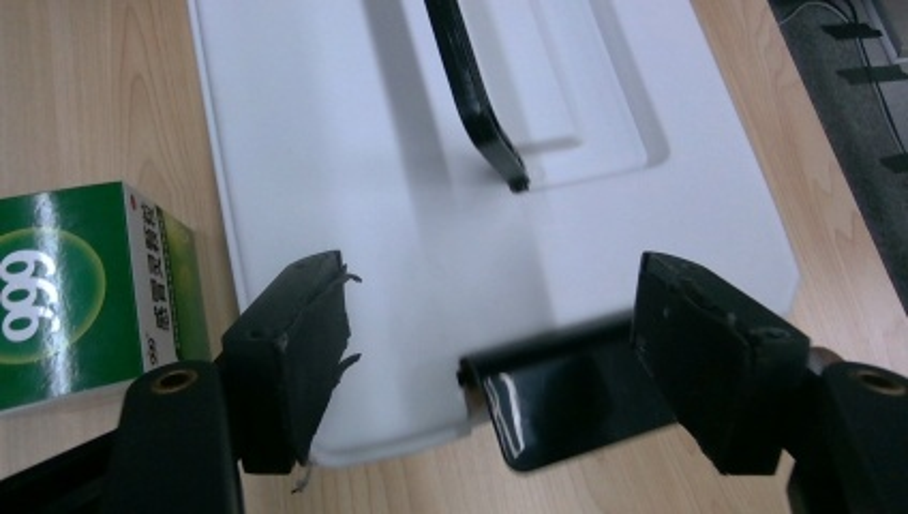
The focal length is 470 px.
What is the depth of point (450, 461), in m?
0.259
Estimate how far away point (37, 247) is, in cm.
18.6
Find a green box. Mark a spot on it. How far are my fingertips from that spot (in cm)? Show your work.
Where the fingertips would meet: at (490, 283), depth: about 11.2 cm
Green box: at (101, 313), depth: about 18.4 cm
Forward = object depth - fingertip depth = 18.4 - 11.2 = 7.2 cm
Right of the fingertips: about -14.9 cm
Down from the fingertips: about 1.6 cm
Distance = sqrt(forward^2 + right^2 + down^2) = sqrt(7.2^2 + (-14.9)^2 + 1.6^2) = 16.6 cm
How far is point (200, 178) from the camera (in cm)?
27.8
